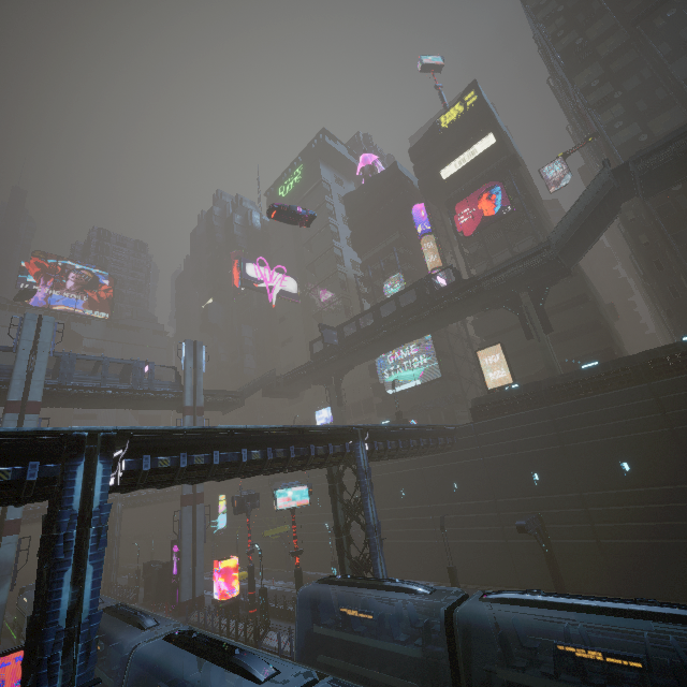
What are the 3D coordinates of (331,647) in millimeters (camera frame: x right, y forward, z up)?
(-546, 15203, -13469)

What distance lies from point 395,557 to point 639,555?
1894 cm

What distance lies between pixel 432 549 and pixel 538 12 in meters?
61.1

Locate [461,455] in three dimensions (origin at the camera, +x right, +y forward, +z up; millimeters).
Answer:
(10073, 29438, -9613)

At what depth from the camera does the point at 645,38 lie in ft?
109

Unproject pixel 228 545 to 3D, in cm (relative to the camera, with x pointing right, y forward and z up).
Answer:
(-1754, 5222, -3076)

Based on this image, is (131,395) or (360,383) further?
(360,383)

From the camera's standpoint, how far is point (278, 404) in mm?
79375

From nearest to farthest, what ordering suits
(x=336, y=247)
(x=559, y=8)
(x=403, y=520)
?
(x=403, y=520)
(x=559, y=8)
(x=336, y=247)

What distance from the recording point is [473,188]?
4422 cm

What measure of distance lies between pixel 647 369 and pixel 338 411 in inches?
1254

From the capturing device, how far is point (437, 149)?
4984cm

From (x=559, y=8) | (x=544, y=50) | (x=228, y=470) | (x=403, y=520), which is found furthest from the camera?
(x=544, y=50)

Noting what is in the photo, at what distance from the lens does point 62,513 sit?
417 inches

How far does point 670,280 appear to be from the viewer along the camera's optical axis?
32594mm

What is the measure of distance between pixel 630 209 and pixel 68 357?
58.1 m

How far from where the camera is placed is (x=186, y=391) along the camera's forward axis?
3828 cm

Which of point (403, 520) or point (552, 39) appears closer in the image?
point (403, 520)

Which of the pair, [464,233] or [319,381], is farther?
[319,381]

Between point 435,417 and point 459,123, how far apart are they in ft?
135

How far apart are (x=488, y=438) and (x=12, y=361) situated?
103 meters

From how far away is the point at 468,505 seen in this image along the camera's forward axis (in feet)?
93.0

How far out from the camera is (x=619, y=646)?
53.3ft
